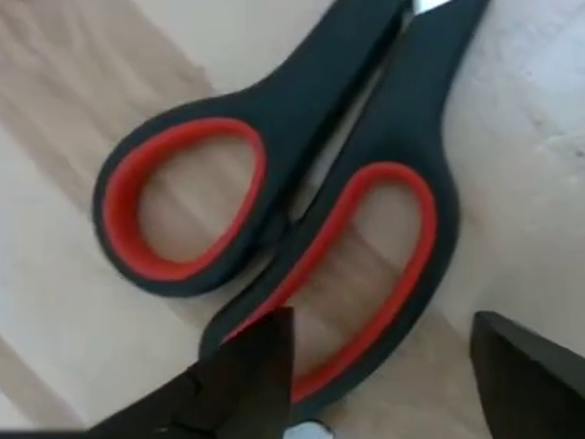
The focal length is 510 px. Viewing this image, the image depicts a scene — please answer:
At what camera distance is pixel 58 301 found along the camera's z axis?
0.141m

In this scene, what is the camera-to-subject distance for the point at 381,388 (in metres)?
0.115

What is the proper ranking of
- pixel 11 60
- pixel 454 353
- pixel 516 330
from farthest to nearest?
pixel 11 60 → pixel 454 353 → pixel 516 330

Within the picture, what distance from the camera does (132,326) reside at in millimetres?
134

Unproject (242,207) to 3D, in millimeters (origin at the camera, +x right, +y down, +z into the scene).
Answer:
(-11, -2, 114)

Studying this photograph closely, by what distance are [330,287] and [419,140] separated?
0.038m

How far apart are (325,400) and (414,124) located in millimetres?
63

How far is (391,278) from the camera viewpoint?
0.363 ft

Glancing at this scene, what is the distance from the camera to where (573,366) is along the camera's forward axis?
0.072 metres

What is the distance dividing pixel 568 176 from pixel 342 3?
0.058m

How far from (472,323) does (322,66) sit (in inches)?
2.43

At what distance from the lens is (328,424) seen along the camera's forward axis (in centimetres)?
12.0

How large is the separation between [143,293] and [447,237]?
77 millimetres

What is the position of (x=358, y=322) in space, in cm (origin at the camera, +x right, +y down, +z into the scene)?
(1.5, 2.3, 11.4)

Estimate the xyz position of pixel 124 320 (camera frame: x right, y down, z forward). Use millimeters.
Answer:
(-43, 26, 135)

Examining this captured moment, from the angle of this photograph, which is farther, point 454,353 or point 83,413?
point 83,413

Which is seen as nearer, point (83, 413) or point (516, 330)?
point (516, 330)

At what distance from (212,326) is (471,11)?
0.088 meters

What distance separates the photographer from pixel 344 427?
0.119 meters

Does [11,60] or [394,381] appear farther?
[11,60]

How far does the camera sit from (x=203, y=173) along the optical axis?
0.124 meters

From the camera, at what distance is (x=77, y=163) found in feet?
0.442

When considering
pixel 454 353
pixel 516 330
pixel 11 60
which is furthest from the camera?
pixel 11 60
